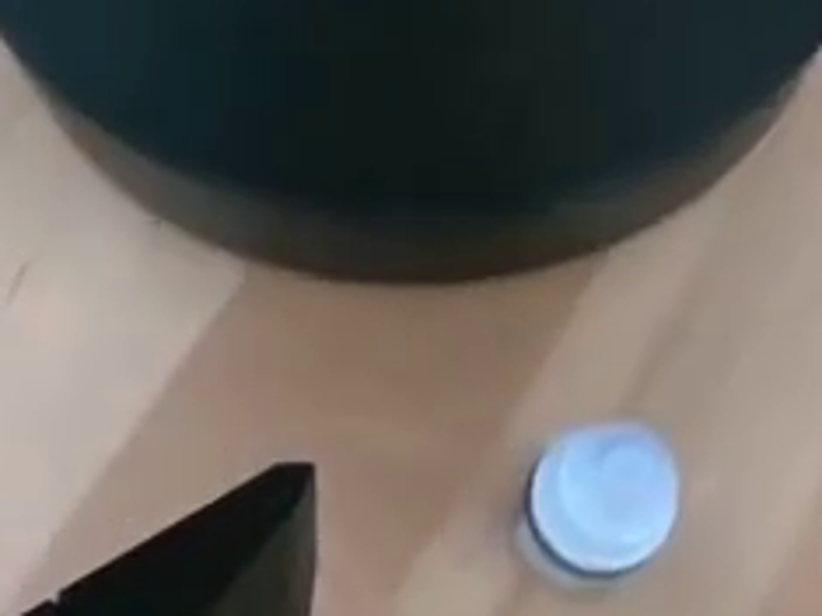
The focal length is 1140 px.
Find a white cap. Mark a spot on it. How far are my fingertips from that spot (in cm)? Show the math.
Where the fingertips would meet: at (556, 499), depth ≈ 11.0 cm
White cap: at (606, 481), depth ≈ 14.1 cm
Ahead = object depth − fingertip depth = 14.1 − 11.0 = 3.1 cm
Right of the fingertips ≈ 0.9 cm
Down from the fingertips ≈ 0.3 cm
Straight-line distance = √(ahead² + right² + down²) = √(3.1² + 0.9² + 0.3²) = 3.2 cm
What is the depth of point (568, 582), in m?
0.17
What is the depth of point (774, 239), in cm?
18.7
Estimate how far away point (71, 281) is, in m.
0.18
